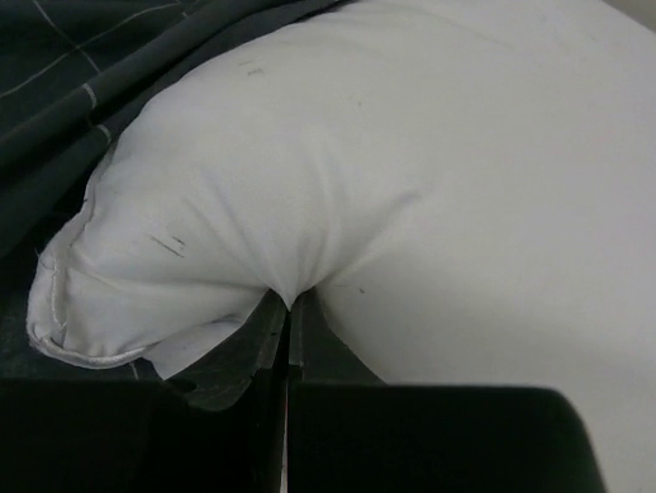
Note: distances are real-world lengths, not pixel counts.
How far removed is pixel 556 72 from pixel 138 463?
0.233 meters

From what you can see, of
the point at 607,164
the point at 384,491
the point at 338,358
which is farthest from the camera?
the point at 607,164

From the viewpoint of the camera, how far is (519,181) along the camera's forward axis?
0.196 m

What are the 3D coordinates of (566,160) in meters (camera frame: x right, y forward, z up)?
(0.098, 0.204, 0.035)

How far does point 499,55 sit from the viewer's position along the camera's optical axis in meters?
0.210

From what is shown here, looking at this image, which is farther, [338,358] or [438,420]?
[338,358]

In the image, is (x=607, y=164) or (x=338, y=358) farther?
(x=607, y=164)

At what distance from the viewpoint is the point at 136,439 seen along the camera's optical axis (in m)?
0.031

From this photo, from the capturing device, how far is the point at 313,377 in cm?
8.0

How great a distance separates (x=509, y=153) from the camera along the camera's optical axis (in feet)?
0.648

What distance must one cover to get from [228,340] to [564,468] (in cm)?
7.6

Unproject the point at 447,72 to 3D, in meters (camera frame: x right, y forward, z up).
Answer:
(0.048, 0.199, 0.070)

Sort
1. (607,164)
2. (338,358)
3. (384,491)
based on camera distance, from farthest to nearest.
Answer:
(607,164)
(338,358)
(384,491)

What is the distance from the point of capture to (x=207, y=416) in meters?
0.040

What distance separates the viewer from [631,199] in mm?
207

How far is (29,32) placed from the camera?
301 millimetres

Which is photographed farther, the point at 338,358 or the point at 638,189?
the point at 638,189

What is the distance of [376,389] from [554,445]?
0.037 feet

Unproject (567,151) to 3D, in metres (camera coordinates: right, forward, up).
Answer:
(0.099, 0.205, 0.039)

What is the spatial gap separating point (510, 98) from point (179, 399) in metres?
0.201

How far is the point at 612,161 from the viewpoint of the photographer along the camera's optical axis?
20.9cm
